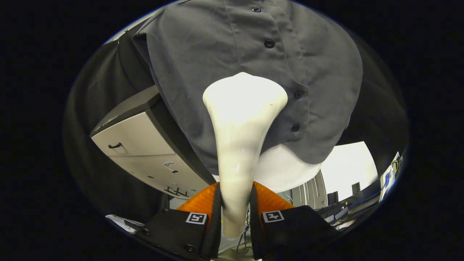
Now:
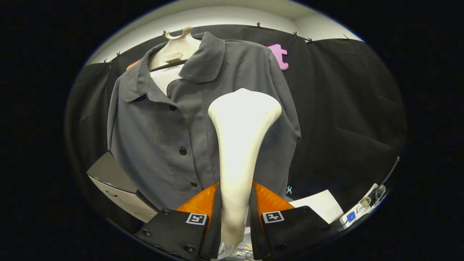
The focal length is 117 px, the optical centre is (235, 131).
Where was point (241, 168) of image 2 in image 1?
moved
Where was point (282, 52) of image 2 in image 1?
out of view
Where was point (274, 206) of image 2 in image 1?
on the gripper
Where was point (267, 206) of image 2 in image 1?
on the gripper
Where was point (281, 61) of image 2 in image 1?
out of view
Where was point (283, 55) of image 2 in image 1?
out of view
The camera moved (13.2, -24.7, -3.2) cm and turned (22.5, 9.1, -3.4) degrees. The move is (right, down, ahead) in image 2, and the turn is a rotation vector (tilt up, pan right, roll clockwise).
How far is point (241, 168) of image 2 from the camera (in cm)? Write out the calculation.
Same point in image 1: it moved, so can't triangulate
Depth by eye ≈ 11.1 cm
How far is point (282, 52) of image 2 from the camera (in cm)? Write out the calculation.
Same point in image 1: out of view, so can't triangulate
Depth by eye ≈ 65.7 cm
